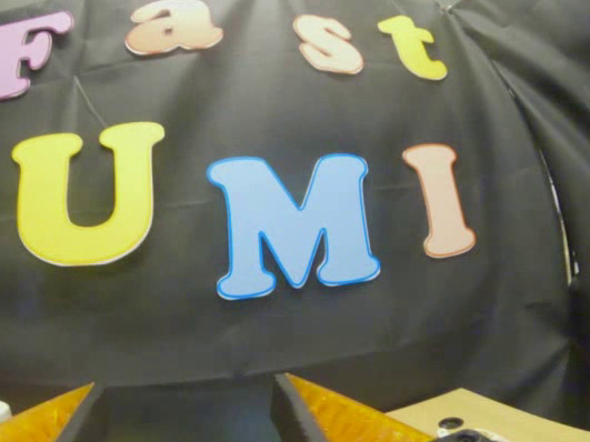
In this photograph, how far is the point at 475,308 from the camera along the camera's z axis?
84.7 cm

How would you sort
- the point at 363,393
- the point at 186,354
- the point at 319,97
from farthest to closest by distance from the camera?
the point at 319,97
the point at 363,393
the point at 186,354

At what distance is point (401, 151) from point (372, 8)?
2.021 feet

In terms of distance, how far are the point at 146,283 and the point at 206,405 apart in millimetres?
320

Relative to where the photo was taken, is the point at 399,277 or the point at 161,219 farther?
the point at 399,277

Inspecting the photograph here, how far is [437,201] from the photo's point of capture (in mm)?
872

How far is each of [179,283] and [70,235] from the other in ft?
0.818

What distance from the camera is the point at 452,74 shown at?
1.023 meters

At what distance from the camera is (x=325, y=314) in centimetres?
73.0

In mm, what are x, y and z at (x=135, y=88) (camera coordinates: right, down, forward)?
(-357, -367, 726)

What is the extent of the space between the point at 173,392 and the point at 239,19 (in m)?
1.075

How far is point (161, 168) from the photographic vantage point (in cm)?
69.1

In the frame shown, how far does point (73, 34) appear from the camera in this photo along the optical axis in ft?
2.392

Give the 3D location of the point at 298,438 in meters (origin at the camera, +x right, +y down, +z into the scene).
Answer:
(0.008, 0.083, 0.102)

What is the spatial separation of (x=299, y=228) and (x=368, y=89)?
0.482 m

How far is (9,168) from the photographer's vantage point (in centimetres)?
58.9

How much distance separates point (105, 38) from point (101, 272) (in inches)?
28.45

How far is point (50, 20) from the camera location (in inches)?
28.17

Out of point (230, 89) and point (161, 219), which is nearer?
point (161, 219)

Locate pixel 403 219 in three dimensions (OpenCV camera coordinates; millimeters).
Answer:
(267, -5, 833)

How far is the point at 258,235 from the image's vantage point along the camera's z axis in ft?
2.357

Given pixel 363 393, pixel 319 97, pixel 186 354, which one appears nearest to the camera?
pixel 186 354

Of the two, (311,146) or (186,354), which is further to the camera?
(311,146)
